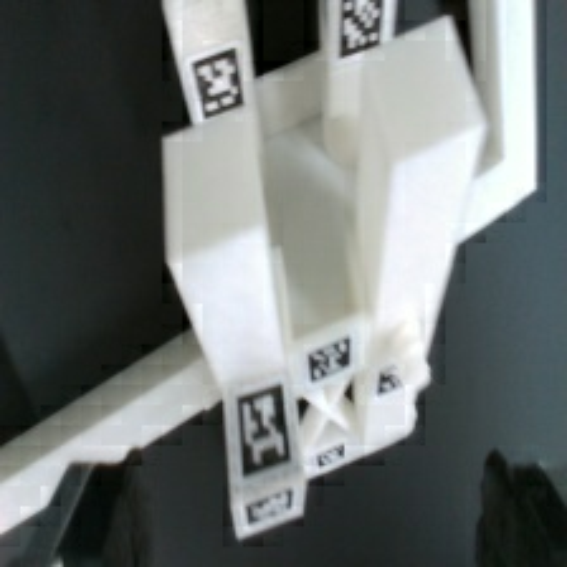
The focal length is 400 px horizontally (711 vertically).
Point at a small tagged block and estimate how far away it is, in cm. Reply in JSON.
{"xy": [267, 479], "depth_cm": 16.8}
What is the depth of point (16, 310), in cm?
26.1
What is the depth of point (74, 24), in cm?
22.6
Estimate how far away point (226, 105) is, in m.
0.199
